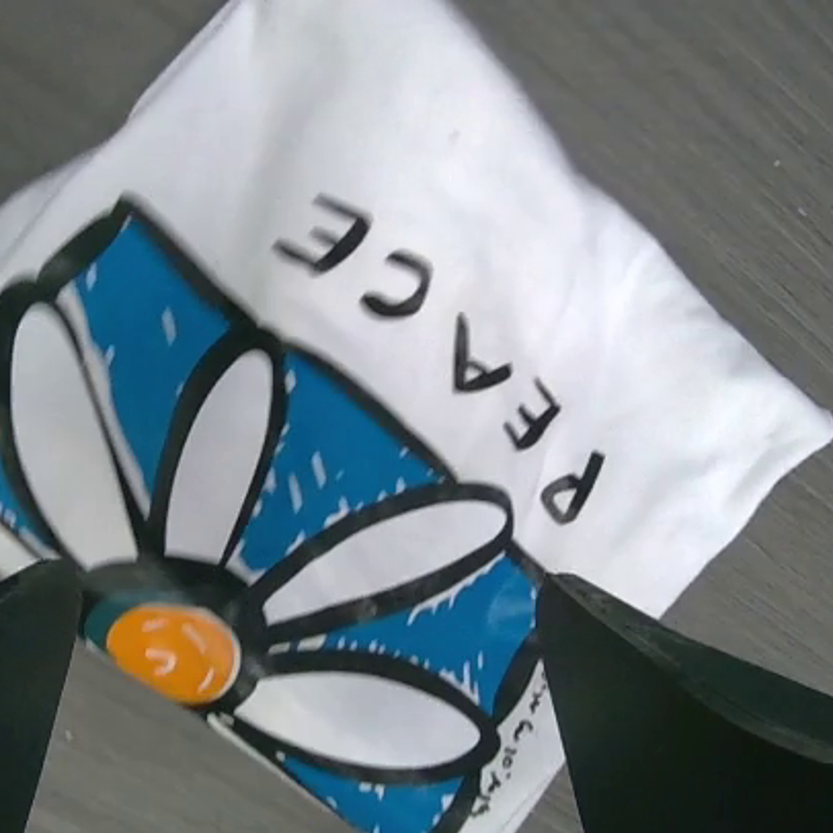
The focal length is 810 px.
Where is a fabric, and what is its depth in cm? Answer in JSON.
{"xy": [316, 360], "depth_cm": 24.0}
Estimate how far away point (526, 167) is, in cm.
24.9
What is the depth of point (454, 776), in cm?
25.5
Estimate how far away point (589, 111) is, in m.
0.288
